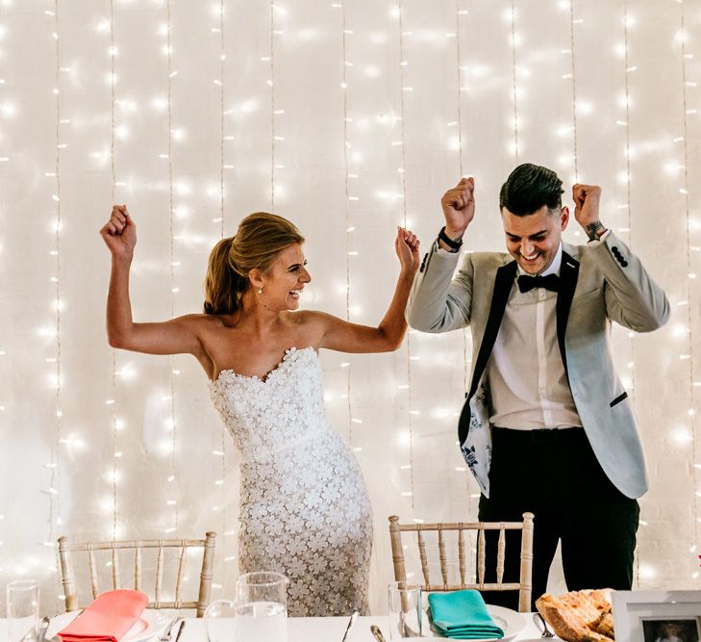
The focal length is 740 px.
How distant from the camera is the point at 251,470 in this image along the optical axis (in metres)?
2.27

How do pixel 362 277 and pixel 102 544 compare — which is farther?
pixel 362 277

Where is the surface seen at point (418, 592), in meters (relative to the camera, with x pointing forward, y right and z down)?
(1.25, 0.12, 0.46)

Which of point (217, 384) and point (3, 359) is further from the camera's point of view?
point (3, 359)

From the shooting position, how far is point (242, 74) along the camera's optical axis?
3.07 meters

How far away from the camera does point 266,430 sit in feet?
7.38

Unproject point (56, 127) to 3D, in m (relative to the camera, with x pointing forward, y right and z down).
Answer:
(3.08, -1.22, -0.80)

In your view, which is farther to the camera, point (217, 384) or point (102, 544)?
point (217, 384)

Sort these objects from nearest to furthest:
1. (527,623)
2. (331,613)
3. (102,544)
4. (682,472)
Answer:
(527,623)
(102,544)
(331,613)
(682,472)

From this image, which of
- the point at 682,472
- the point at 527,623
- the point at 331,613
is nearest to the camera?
the point at 527,623

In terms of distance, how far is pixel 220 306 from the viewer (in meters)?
2.44

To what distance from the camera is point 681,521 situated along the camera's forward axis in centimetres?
299

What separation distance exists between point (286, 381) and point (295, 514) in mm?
399

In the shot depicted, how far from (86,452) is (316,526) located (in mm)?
1299

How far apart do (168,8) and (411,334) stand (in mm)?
1682

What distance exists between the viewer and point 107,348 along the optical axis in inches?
120

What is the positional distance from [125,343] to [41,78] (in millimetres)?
1501

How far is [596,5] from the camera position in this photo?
3.02m

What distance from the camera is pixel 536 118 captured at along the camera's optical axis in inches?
119

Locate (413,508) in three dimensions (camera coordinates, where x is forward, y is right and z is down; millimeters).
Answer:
(3023, 254, 763)

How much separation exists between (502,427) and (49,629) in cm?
134

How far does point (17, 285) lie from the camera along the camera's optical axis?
10.1 feet

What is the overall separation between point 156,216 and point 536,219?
164 centimetres
